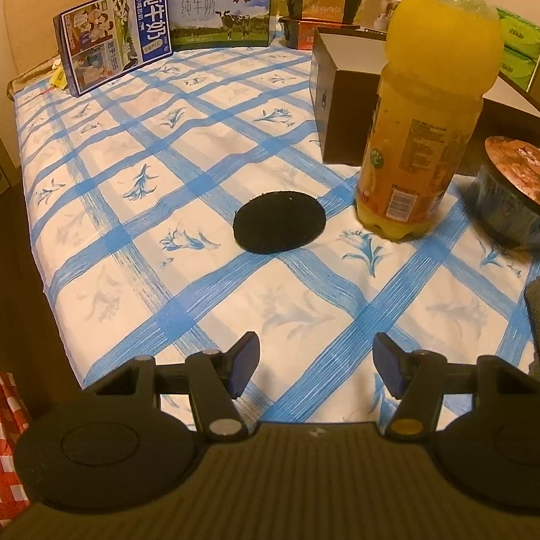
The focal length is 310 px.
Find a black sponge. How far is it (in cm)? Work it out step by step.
Pixel: (275, 222)
Edge pixels: (233, 229), (324, 213)
Span in the image = √((324 − 233)² + (229 − 213)²) = 92 px
Physical span ≈ 8.9 cm
Distance from the camera = focal length × physical span ÷ span in the image = 310 × 8.9 ÷ 92 = 30.0 cm
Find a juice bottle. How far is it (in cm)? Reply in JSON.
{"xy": [443, 47], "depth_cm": 15.2}
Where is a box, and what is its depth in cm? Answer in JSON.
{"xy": [349, 60], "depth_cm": 45.3}
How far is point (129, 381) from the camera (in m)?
0.078
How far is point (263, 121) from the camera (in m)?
0.404
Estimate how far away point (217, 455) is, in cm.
5.0
